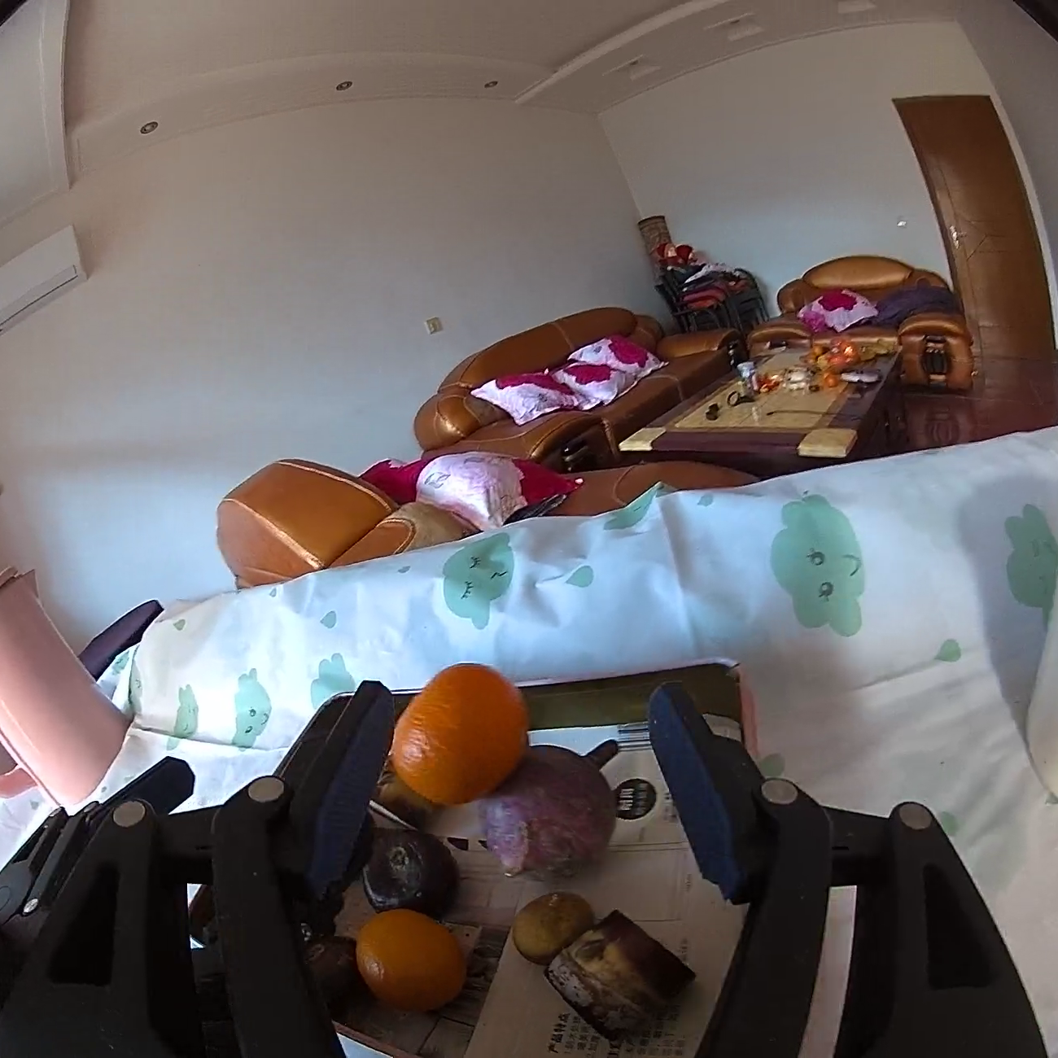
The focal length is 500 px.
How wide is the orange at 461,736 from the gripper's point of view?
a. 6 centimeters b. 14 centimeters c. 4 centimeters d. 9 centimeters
c.
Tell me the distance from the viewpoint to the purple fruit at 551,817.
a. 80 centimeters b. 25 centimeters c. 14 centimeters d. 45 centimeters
c.
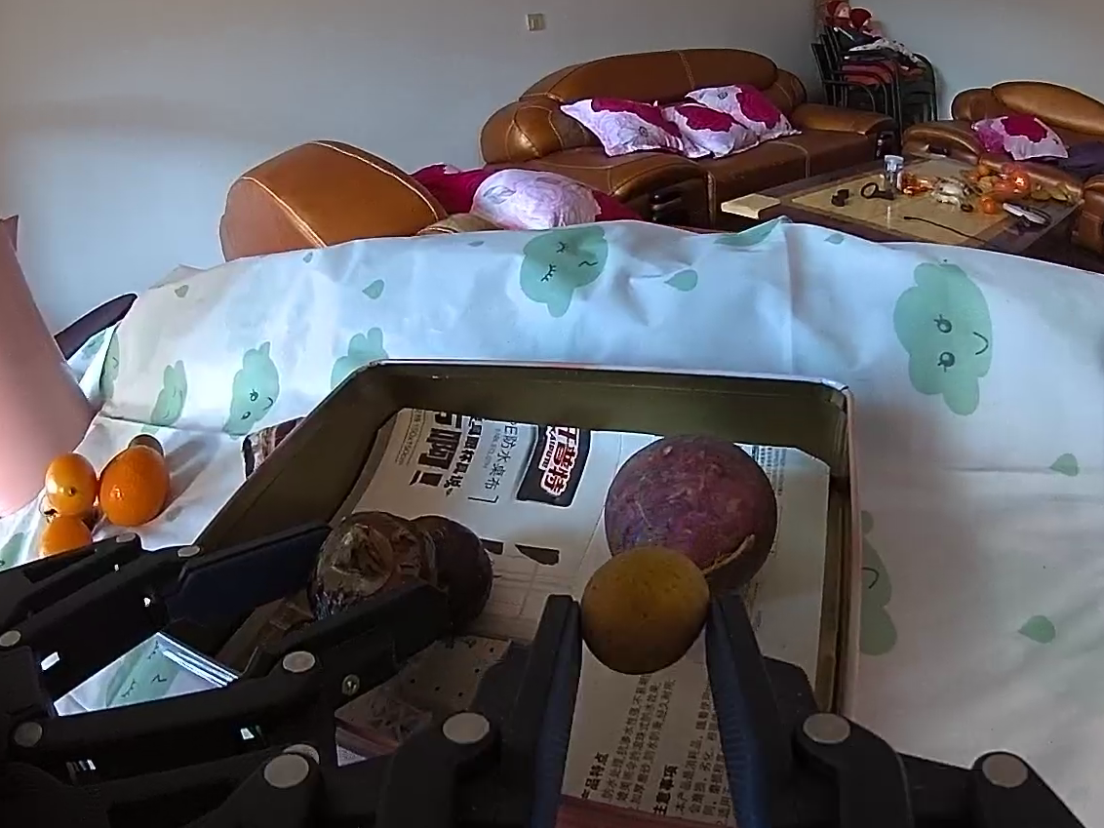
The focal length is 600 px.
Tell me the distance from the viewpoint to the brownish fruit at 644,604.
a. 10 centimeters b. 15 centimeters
a.
